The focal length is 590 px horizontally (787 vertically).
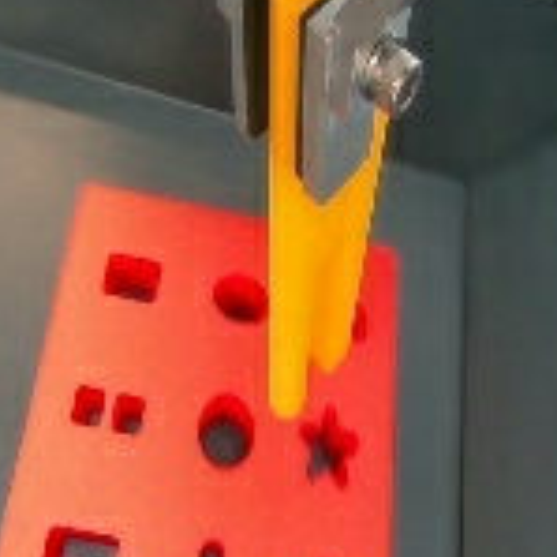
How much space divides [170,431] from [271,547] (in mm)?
81

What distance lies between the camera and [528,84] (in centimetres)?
44.9

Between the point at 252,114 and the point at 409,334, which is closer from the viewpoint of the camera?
the point at 252,114

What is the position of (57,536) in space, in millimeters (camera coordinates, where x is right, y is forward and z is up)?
(-132, 350, -116)

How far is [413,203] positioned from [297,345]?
0.312 meters

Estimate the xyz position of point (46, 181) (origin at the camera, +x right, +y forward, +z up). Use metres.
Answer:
(-0.185, 0.461, 0.058)

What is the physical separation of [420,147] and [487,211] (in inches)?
2.73

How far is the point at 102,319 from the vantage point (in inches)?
15.05

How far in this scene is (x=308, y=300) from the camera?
0.207m

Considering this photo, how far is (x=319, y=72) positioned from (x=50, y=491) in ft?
0.972

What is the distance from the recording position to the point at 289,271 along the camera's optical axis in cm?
19.0

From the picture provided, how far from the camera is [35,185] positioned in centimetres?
45.9

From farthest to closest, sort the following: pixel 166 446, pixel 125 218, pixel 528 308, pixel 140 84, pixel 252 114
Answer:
pixel 140 84 → pixel 528 308 → pixel 125 218 → pixel 166 446 → pixel 252 114

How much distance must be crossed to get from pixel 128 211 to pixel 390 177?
0.747 ft

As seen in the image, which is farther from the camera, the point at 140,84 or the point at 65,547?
the point at 140,84

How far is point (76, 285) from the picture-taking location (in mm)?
387

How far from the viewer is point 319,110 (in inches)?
4.97

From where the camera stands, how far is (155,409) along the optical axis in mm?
369

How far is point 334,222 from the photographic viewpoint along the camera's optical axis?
0.608 ft

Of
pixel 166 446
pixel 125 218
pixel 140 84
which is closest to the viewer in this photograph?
pixel 166 446

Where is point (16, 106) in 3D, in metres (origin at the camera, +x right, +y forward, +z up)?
(-0.219, 0.479, 0.108)

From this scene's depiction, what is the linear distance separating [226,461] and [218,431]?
0.052ft

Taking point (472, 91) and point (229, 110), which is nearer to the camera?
point (472, 91)
